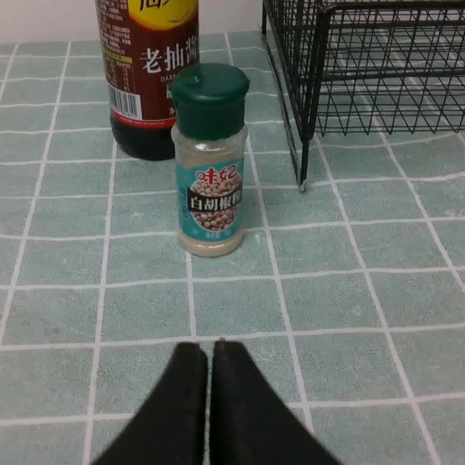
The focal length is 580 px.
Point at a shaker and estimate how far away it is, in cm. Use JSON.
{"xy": [210, 181], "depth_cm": 29.1}
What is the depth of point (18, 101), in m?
0.46
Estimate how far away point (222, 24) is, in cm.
55.1
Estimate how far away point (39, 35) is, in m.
0.54
